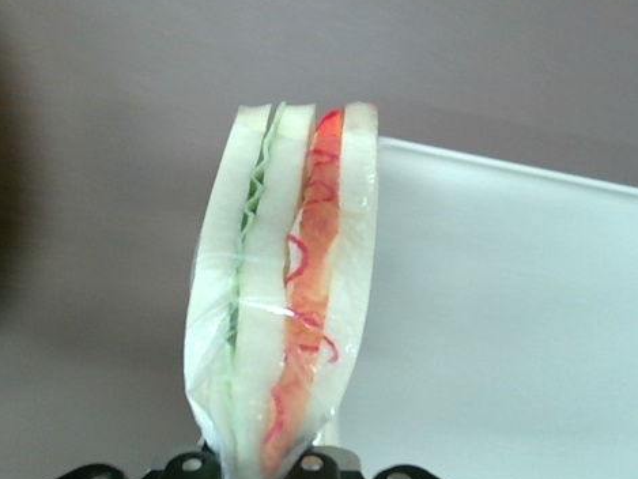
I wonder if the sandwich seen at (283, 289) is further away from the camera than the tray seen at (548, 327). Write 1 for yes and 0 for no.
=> 0
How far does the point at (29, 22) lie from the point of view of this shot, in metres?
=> 0.266 m
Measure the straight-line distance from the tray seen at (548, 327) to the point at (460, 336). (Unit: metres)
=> 0.050 m
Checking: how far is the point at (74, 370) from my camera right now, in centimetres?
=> 31.6 cm
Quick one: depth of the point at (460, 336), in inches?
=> 12.0 in
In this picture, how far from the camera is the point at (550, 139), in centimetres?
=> 27.6 cm
